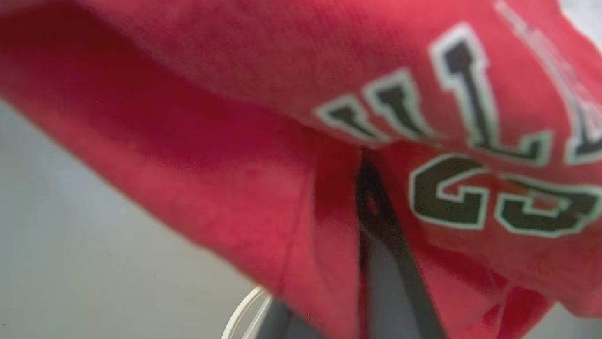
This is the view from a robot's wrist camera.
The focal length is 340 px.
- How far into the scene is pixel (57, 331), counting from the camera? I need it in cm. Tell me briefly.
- The estimated depth of pixel (57, 331) from the camera is 72.7 centimetres.
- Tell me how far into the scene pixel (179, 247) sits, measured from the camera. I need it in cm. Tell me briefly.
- Pixel (179, 247) is at a depth of 79.5 centimetres.
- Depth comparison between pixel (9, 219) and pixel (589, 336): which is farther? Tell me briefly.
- As for pixel (9, 219) and pixel (589, 336), the farther away is pixel (9, 219).
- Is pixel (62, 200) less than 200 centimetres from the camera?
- Yes.
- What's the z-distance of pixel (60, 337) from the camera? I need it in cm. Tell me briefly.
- Pixel (60, 337) appears at a camera distance of 71.4 centimetres.
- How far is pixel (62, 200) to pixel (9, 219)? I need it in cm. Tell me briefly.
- The actual distance between pixel (62, 200) and pixel (9, 219) is close to 15.7 centimetres.
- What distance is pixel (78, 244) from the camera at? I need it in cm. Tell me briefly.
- Pixel (78, 244) appears at a camera distance of 89.5 centimetres.
